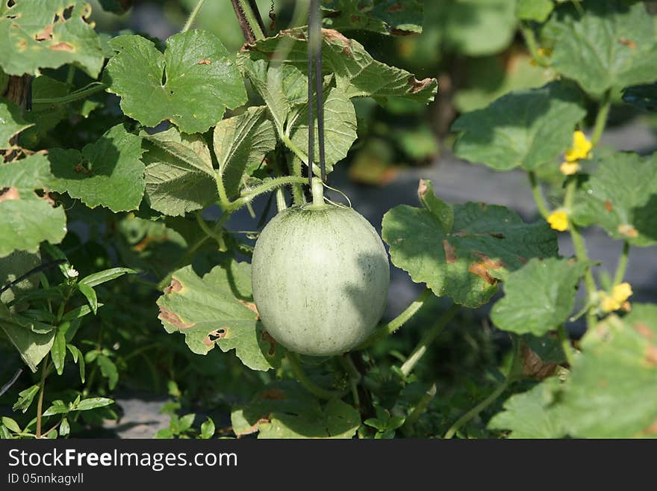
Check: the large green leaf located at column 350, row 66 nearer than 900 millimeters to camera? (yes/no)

No

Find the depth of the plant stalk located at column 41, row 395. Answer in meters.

~1.298 meters

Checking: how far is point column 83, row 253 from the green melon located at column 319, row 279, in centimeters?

~57.4 centimeters

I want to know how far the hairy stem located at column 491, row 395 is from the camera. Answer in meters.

~1.294 meters

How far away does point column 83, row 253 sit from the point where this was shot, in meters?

~1.631 meters

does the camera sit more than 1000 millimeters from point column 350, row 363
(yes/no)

Yes

